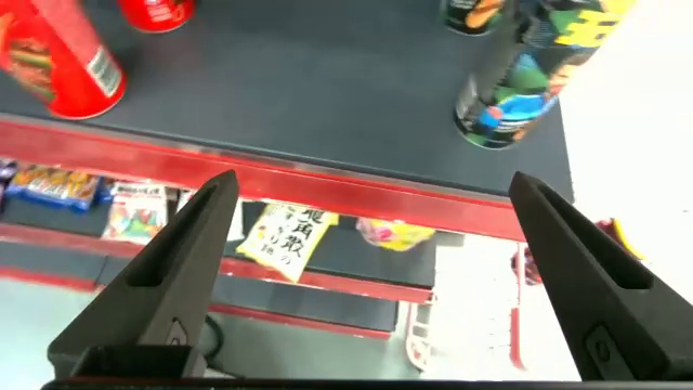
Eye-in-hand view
1. Between the green-black can at x=532, y=75 and the spot at x=283, y=146, what's the distance in millimeters?
~190 millimeters
2. Do you think the spot at x=297, y=126 or the green-black can at x=532, y=75 is closer to the camera?
The green-black can at x=532, y=75 is nearer.
3. how far away is the spot at x=297, y=126 from the spot at x=390, y=204
Report lengths in millimeters.
My estimate is 105 millimeters.
4. How much is the distance from the spot at x=539, y=101 to the spot at x=29, y=114 in millimeters?
Best guess: 404 millimeters.
